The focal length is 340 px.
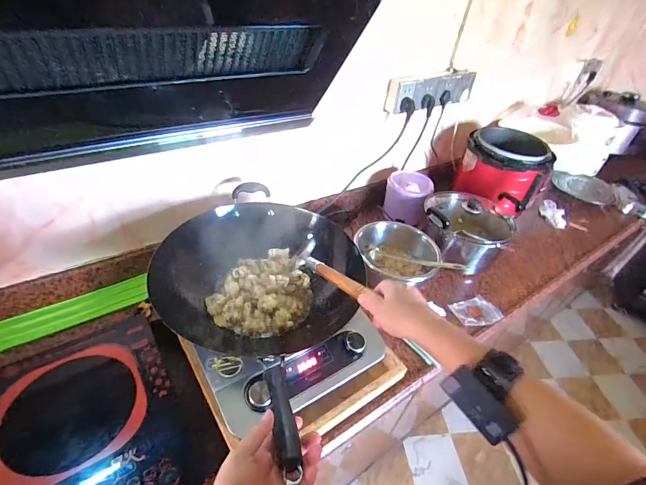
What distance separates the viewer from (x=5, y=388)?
63.1 cm

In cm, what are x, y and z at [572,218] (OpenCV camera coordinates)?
(101.4, -9.7, 140.3)

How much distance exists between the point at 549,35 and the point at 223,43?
1404 mm

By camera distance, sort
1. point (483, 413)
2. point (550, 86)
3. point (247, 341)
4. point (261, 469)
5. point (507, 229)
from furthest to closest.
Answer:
point (550, 86), point (507, 229), point (247, 341), point (261, 469), point (483, 413)

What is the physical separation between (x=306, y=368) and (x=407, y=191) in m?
0.718

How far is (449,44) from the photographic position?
106.6cm

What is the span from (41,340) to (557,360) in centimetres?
220.4

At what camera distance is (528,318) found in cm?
198.5

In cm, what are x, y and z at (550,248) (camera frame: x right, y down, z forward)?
(88.7, 2.6, 133.7)

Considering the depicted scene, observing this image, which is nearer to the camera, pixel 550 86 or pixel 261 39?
pixel 261 39

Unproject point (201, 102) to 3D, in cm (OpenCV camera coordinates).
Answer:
(-29.2, -33.7, 82.9)

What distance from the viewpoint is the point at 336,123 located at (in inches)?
42.80

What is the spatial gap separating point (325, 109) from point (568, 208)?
3.520ft

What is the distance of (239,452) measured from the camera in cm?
34.9

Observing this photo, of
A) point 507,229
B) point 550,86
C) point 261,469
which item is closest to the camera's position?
point 261,469

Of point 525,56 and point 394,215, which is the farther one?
point 525,56

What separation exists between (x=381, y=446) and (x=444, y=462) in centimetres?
26.1

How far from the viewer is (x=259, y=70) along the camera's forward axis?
0.636 meters

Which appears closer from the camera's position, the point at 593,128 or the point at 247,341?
the point at 247,341

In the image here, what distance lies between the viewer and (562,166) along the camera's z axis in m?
1.646

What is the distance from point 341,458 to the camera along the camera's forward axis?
1.283 meters

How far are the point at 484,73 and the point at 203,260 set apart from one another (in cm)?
116.0

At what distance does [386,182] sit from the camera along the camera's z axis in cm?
116.9
